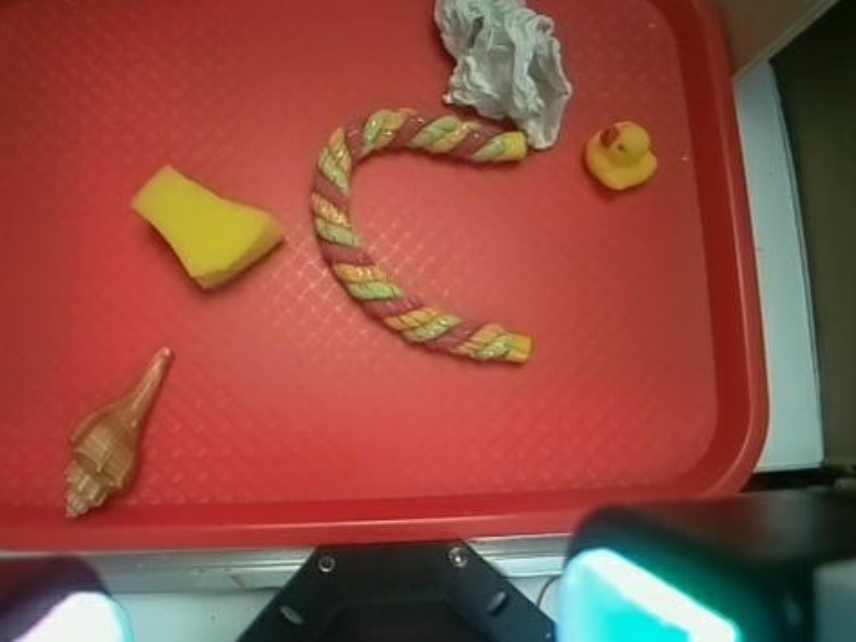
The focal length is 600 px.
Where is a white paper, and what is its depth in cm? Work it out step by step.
Pixel: (501, 46)
Edges: (471, 108), (527, 4)
Apparent size = sqrt((527 - 471)^2 + (108 - 4)^2) = 118 px
True size ≈ 5.1 cm
Depth = focal length * true size / apparent size = 600 * 5.1 / 118 = 25.9 cm
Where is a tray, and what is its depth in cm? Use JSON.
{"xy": [35, 160], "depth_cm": 29.2}
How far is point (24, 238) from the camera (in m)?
0.289
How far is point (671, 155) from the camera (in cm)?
30.1
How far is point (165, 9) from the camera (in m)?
0.298
